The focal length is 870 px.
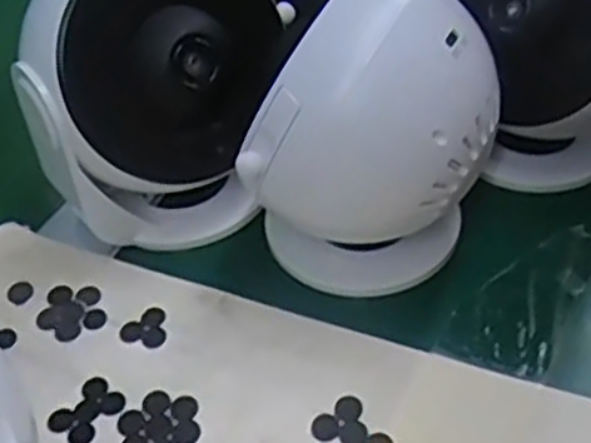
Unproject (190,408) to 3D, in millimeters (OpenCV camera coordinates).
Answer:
(-38, 69, 329)

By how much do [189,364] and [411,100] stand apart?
13.4 cm

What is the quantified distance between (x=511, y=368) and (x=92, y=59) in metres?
0.20

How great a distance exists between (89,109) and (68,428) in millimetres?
118

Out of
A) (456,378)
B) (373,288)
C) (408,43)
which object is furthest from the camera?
(373,288)

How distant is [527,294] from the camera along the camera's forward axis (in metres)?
0.36

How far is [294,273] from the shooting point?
14.68 inches

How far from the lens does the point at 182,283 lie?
1.217 feet

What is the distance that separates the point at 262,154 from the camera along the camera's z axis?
1.010 feet

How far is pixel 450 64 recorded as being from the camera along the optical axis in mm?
297

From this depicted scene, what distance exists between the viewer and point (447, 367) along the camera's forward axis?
334 mm

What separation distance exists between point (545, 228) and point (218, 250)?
14.5 cm

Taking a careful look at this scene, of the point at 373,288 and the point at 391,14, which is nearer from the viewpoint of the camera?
the point at 391,14

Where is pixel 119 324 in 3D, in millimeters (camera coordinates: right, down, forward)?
(-70, 41, 358)

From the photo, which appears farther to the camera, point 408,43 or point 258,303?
point 258,303

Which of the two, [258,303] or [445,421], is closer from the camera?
[445,421]

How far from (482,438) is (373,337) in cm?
5.9

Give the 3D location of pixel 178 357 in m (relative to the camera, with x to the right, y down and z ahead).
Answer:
(-0.045, 0.052, 0.345)

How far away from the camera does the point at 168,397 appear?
1.094ft

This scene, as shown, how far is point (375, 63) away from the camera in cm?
29.7

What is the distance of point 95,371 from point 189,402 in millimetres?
41

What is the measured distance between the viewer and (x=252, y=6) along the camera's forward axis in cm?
36.5

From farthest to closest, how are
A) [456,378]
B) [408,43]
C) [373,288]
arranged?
[373,288] > [456,378] > [408,43]
